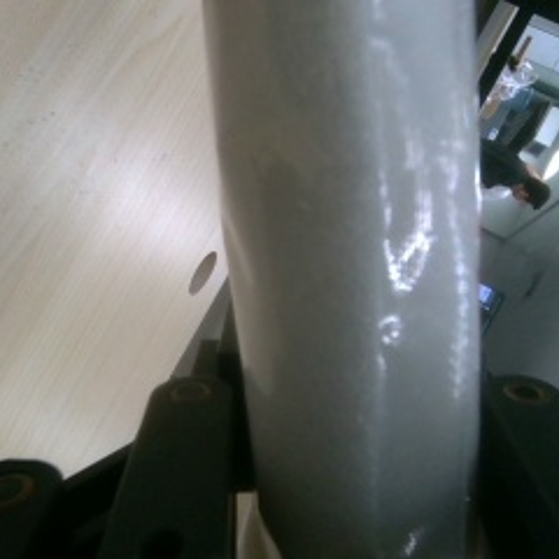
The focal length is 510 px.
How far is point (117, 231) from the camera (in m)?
0.330
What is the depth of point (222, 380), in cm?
7.9
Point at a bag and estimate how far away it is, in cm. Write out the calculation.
Pixel: (348, 255)
Opposite edges: (231, 279), (476, 279)
Size in the image = 476 - 231 = 245 px
Actual size ~ 3.1 cm
Distance from the camera = focal length * actual size / size in the image = 510 * 3.1 / 245 = 6.5 cm
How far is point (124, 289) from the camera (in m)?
0.380
